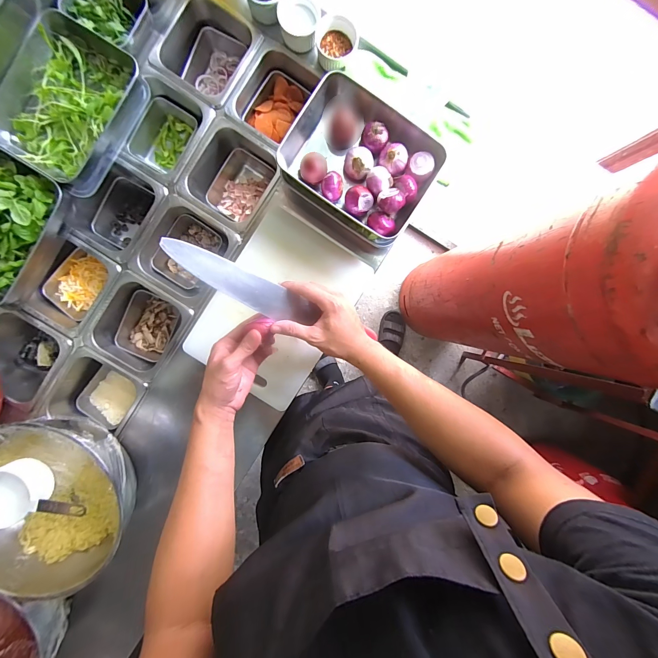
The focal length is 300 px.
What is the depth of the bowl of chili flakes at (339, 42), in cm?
57.2
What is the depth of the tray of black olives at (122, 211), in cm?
63.2
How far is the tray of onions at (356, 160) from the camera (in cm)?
53.7
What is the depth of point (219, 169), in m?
0.582
